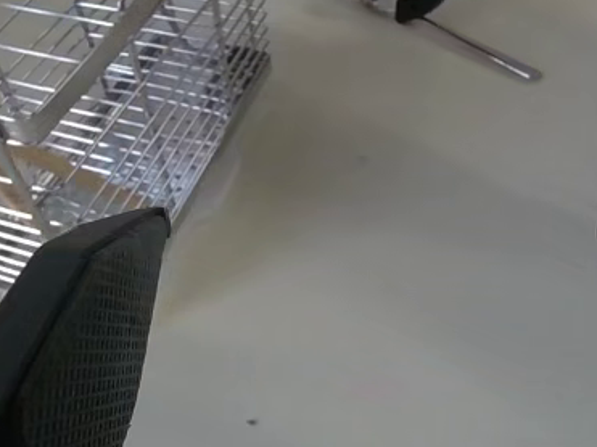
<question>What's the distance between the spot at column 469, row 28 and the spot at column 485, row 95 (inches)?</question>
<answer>~2.9 inches</answer>
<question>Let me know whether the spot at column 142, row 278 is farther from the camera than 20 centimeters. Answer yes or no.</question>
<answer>no</answer>
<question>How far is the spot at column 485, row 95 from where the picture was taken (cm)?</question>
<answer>I'd estimate 39.5 centimeters.</answer>
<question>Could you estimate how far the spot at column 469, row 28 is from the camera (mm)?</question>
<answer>That's 441 millimeters.</answer>
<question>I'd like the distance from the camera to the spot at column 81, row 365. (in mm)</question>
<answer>71 millimeters or so.</answer>
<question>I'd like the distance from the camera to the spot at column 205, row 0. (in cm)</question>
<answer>It's 30.4 centimeters away.</answer>
